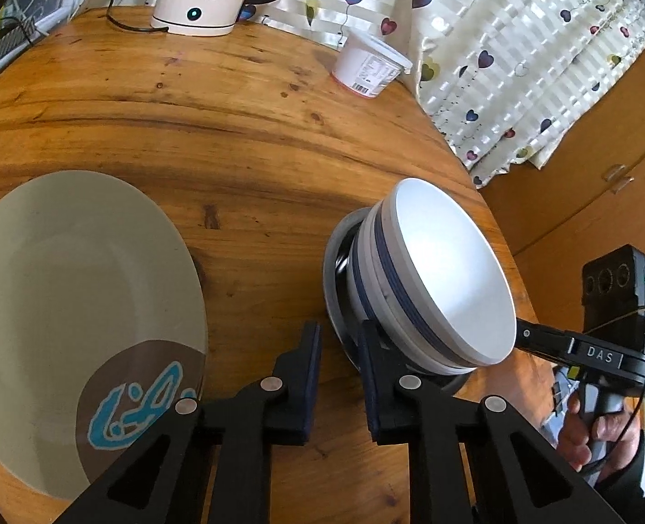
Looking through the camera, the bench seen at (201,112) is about 20.5 centimeters away.
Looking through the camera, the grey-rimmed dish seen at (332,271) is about 13.7 centimeters away.
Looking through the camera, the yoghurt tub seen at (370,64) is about 33.1 centimeters away.
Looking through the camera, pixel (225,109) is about 22.0 centimeters away.
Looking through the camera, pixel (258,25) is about 39.3 centimeters away.
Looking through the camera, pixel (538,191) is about 78.2 centimeters away.
